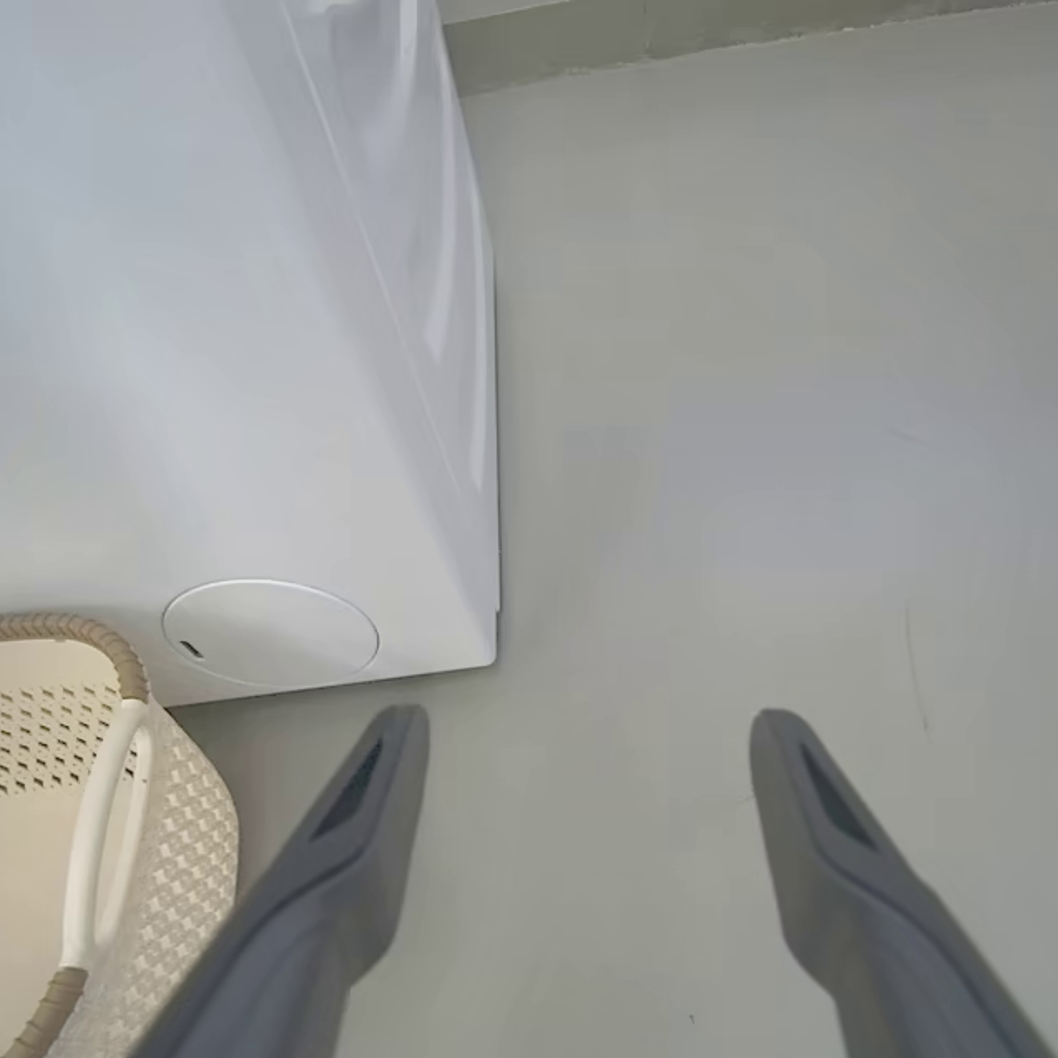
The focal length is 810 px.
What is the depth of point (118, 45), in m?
0.194
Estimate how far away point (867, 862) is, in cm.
7.6
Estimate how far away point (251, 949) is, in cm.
6.6
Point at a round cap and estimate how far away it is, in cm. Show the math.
Pixel: (268, 631)
Edge pixels: (165, 637), (379, 637)
Size in pixels = 379 - 165 = 214 px
True size ≈ 10.8 cm
Depth = focal length * true size / size in pixels = 810 * 10.8 / 214 = 40.9 cm
